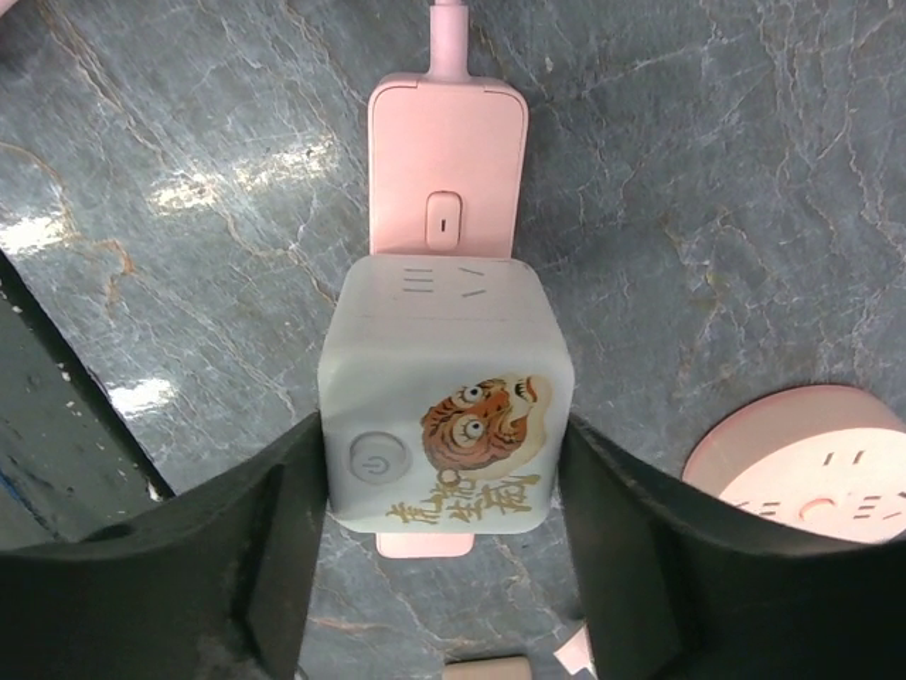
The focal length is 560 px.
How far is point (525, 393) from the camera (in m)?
0.123
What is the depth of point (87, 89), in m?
0.166
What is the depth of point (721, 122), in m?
0.179
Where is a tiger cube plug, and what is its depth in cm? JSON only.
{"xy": [445, 369], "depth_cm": 12.0}
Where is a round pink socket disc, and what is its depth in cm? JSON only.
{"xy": [810, 459], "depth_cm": 22.7}
